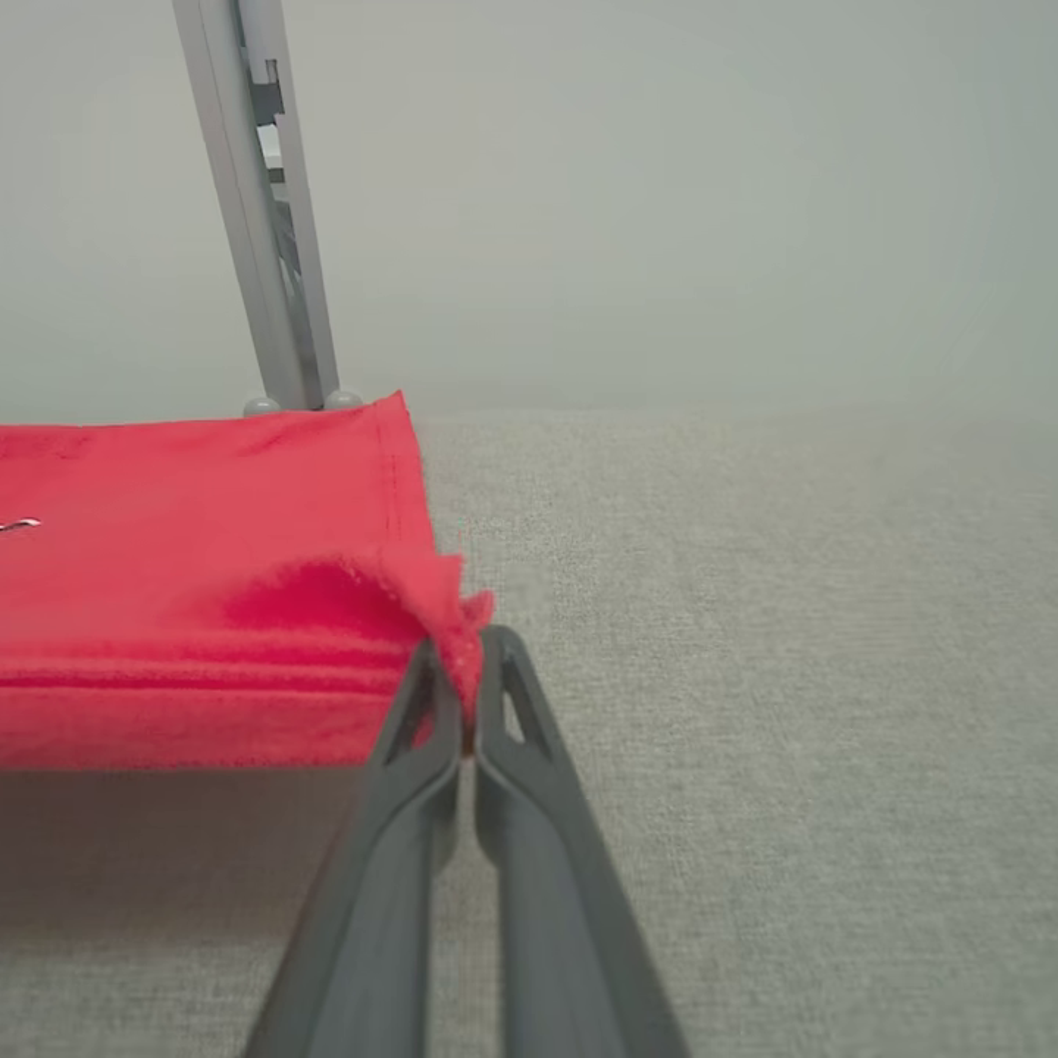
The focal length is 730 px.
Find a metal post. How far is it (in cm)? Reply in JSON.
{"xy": [260, 222], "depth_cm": 59.6}
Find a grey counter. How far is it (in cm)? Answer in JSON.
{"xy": [841, 661], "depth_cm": 21.9}
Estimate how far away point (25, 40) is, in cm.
51.6
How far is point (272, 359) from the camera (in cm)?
67.1
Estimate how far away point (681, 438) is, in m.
0.34
